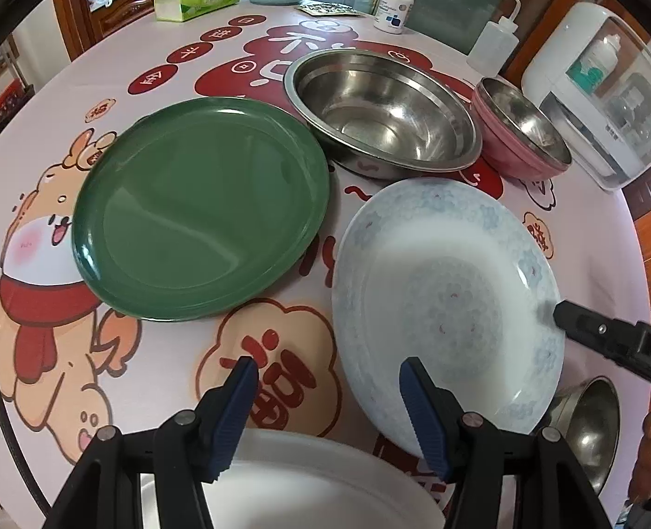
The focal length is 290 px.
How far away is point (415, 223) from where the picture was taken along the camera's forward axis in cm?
18.2

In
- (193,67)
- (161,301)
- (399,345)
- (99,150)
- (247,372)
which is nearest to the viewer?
(247,372)

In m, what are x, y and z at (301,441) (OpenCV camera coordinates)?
(-0.012, 0.083, 0.115)

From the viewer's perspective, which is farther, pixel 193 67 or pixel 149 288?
pixel 193 67

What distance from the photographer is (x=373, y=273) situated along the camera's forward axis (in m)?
0.172

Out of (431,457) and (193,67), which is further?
(193,67)

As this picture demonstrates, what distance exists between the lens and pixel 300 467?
0.364 feet

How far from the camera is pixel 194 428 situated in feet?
0.216

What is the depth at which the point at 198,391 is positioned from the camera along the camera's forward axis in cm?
13.2

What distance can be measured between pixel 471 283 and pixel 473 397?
0.077m

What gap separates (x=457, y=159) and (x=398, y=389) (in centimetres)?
14.8

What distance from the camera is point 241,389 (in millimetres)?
91

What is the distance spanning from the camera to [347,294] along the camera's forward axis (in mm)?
143

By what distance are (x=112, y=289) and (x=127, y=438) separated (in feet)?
0.330

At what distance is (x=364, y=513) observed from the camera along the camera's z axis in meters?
0.116

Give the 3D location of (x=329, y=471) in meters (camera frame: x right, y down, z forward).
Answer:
(0.002, 0.100, 0.112)

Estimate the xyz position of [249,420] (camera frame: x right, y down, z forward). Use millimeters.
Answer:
(-41, 83, 132)

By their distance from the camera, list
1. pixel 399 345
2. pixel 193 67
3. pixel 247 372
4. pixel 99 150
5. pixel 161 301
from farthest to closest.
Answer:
pixel 193 67
pixel 99 150
pixel 399 345
pixel 161 301
pixel 247 372

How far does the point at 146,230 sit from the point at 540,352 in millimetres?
284

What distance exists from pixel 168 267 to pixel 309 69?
0.586ft

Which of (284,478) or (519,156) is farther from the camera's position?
(519,156)

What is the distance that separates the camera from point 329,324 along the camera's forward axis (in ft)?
0.525

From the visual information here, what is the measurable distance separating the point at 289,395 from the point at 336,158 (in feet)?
0.518
